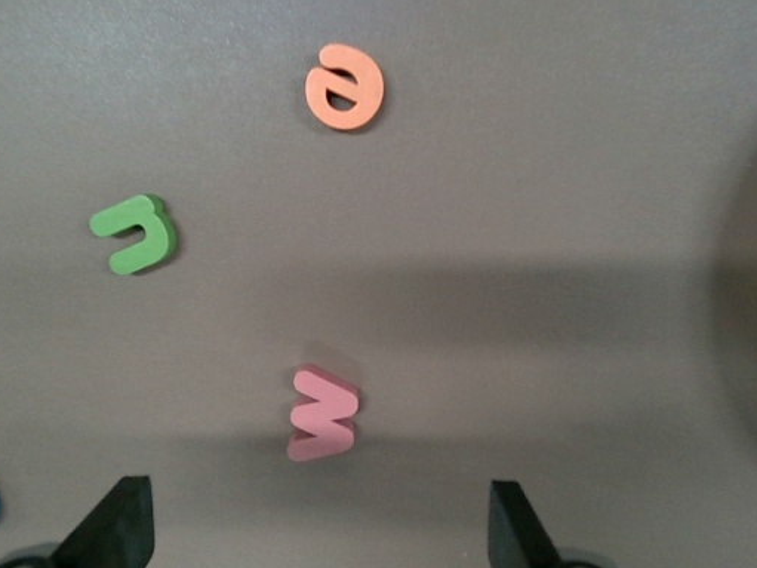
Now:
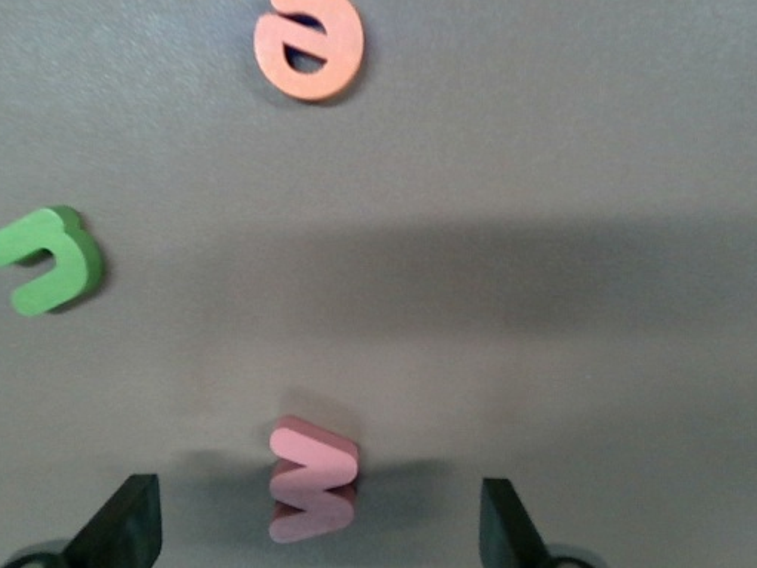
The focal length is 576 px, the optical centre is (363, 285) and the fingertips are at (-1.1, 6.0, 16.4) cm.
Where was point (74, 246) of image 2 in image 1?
[161, 225]
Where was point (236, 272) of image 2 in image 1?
[277, 252]
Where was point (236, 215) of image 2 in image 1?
[280, 209]
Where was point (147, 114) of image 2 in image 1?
[221, 131]
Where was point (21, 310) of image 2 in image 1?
[115, 270]
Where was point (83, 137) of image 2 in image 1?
[172, 144]
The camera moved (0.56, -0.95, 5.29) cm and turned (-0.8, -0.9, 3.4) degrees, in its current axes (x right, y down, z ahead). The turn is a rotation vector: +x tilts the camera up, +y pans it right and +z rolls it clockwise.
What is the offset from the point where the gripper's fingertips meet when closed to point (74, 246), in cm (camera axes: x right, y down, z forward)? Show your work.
Same point in image 1: (161, 225)
Lens distortion: small
Without the rotation = (161, 225) rotated by (0.8, 0.9, -3.4) degrees = (167, 229)
Parallax in x = 167 - 74 = 93 px
Pixels from centre = 167 - 363 = -196 px
Depth = (focal length · move right - pixels from centre · move ahead) / parallax = (576 · 0.56 - (-196) · 5.29) / 93 = (322.56 - (-1036.84)) / 93 = 1359.4 / 93 = 14.6 cm
Right of the camera = (x - centre x) · depth / focal length = (74 - 363) · 14.6 / 576 = -7.3 cm
Down from the camera = (y - centre y) · depth / focal length = (246 - 285) · 14.6 / 576 = -1.0 cm
From the fingertips = (right, down, depth) - fingertips = (-7.3, -1.0, 14.6) - (-1.1, 6.0, 16.4) = (-6.2, -7.0, -1.8) cm
Between the fingers? no
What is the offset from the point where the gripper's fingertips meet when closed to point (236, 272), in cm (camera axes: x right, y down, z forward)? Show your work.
Same point in image 1: (277, 252)
Lens distortion: small
Without the rotation = (277, 252) rotated by (0.8, 0.9, -3.4) degrees = (284, 249)
Parallax in x = 284 - 236 = 48 px
Pixels from centre = 284 - 363 = -79 px
Depth = (focal length · move right - pixels from centre · move ahead) / parallax = (576 · 0.56 - (-79) · 5.29) / 48 = (322.56 - (-417.91)) / 48 = 740.47 / 48 = 15.4 cm
Right of the camera = (x - centre x) · depth / focal length = (236 - 363) · 15.4 / 576 = -3.4 cm
Down from the camera = (y - centre y) · depth / focal length = (272 - 285) · 15.4 / 576 = -0.3 cm
From the fingertips = (right, down, depth) - fingertips = (-3.4, -0.3, 15.4) - (-1.1, 6.0, 16.4) = (-2.3, -6.3, -1.0) cm
Between the fingers? no
